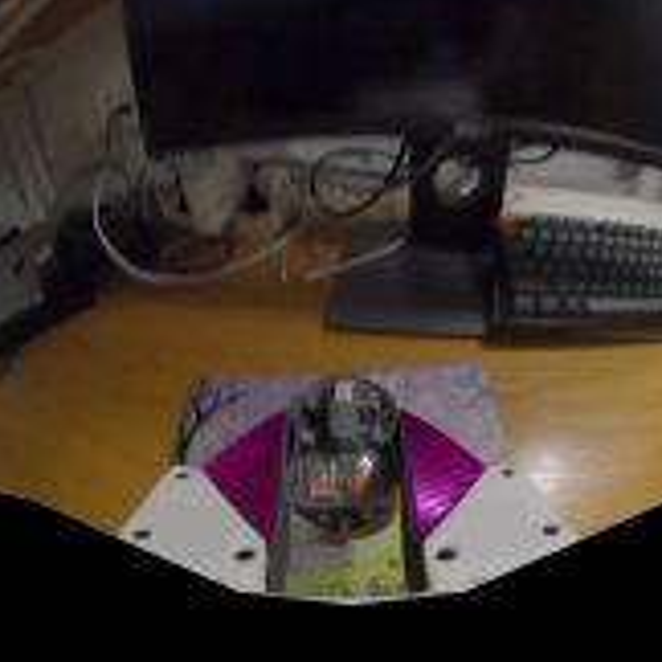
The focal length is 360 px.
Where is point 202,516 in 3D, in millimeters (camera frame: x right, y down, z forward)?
(-36, 53, 85)

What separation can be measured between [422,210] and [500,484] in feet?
1.067

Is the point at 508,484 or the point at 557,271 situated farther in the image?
the point at 557,271

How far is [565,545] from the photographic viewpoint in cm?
6.0

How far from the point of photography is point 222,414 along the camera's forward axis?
29.6 centimetres

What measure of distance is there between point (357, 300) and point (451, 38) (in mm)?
257

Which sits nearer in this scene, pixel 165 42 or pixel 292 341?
pixel 165 42

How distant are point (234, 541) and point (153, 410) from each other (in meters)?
0.272

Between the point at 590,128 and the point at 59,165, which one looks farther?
the point at 59,165

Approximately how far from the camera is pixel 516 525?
0.074m

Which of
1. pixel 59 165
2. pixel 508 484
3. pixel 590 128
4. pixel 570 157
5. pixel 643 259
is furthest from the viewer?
pixel 59 165

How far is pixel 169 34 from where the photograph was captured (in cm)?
18.0

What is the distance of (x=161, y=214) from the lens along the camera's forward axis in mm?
513

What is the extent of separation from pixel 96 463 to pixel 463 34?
456mm

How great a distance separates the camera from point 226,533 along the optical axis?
0.080 m

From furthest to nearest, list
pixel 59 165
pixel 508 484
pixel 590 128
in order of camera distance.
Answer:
1. pixel 59 165
2. pixel 590 128
3. pixel 508 484

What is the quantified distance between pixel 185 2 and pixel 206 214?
0.286 m

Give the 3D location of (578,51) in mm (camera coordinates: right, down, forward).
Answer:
(166, -181, 136)

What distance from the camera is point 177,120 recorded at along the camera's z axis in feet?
0.773

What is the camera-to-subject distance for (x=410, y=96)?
0.642 feet

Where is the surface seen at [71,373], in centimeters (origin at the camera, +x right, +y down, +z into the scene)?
(-31.3, 6.5, 34.3)

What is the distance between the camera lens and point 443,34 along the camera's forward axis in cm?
15.9

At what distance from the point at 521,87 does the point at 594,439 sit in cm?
27.8
